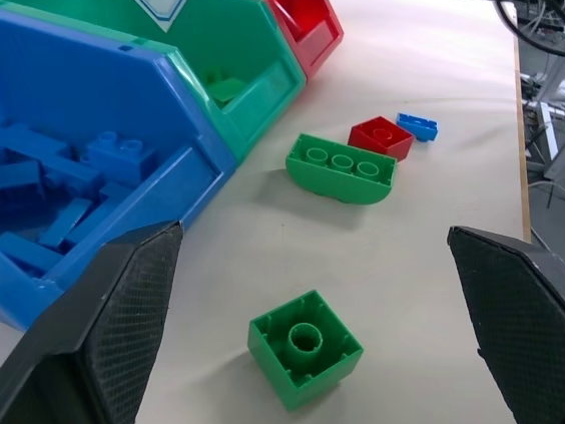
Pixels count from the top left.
<question>I want to know how far the spot at column 174, row 98 is from the small green block @ column 305, row 347. Round it.</question>
<answer>about 12 cm</answer>
<question>Can you estimate how far the spot at column 216, row 394 is from the spot at column 396, row 116? Round it.</question>
<answer>about 26 cm</answer>
<question>What depth would a depth sensor at the camera report for the small green block @ column 305, row 347? Round it.</question>
<answer>about 15 cm</answer>
<question>what depth is the spot at column 229, row 90 at
Round it.</question>
<answer>about 25 cm</answer>
<question>Measure how far the spot at column 455, row 232 and the spot at column 229, row 90 are from each other. Round it.</question>
<answer>about 19 cm</answer>
<question>From this vantage point, how far off is the spot at column 216, row 394? Round it.</question>
<answer>about 15 cm</answer>
<question>What's the z-distance of the spot at column 179, row 187 from the camera? Round it.</question>
<answer>about 17 cm</answer>
